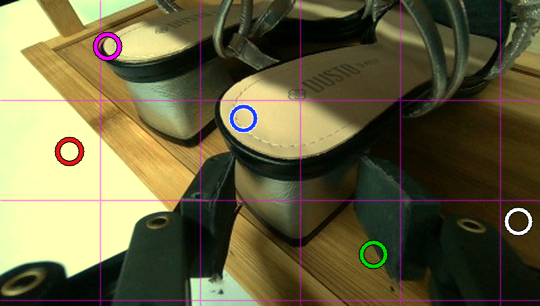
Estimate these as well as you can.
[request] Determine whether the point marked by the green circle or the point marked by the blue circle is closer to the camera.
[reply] point marked by the blue circle
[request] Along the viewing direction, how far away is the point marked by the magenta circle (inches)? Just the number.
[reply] 5.7
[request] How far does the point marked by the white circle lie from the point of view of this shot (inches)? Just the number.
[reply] 4.8
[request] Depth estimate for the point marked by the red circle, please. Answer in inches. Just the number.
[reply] 6.7
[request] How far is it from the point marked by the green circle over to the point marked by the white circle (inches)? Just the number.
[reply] 2.7
